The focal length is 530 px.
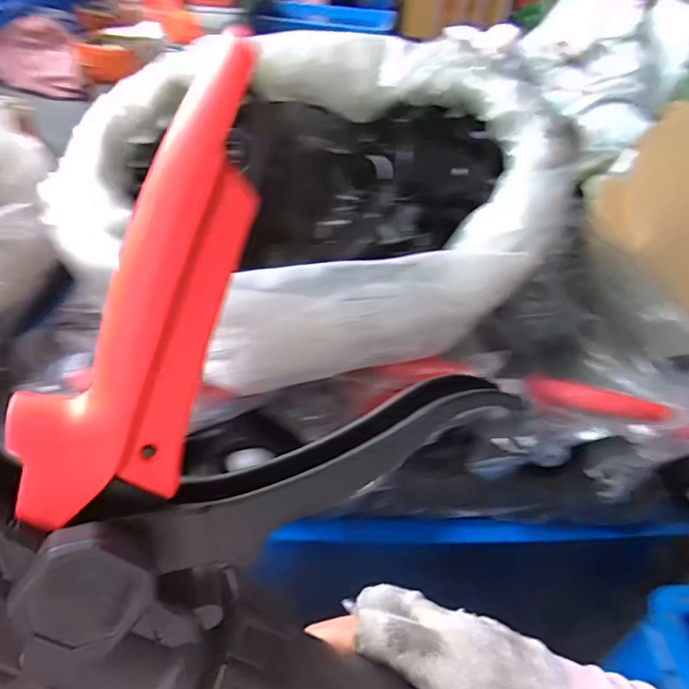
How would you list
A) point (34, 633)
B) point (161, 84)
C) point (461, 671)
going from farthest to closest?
point (161, 84) → point (461, 671) → point (34, 633)

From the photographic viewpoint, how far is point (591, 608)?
0.887 m

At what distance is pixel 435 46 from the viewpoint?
534mm

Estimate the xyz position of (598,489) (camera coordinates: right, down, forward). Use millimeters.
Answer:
(248, 142, 517)

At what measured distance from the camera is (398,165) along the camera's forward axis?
53.4cm

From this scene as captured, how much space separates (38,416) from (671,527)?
0.602m

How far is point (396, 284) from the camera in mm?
410

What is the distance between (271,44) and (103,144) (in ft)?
0.642

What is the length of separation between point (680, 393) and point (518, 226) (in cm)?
28.0

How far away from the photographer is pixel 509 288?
0.467m

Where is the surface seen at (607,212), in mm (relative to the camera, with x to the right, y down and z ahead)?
(621, -313, 1251)

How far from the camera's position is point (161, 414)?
15.3 centimetres

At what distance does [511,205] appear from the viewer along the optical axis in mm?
477

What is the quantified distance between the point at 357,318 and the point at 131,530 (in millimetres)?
286

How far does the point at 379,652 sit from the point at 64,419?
167mm

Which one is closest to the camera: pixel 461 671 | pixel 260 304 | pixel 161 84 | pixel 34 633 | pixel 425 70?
pixel 34 633

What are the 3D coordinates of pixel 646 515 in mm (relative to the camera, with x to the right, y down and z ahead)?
(307, 174, 538)

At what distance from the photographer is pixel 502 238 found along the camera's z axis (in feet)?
1.502

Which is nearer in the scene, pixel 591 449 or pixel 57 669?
pixel 57 669

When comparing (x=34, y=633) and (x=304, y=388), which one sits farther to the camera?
(x=304, y=388)

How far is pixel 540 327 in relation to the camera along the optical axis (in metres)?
0.633

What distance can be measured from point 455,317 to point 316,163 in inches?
9.77

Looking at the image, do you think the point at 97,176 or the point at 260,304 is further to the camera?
the point at 97,176
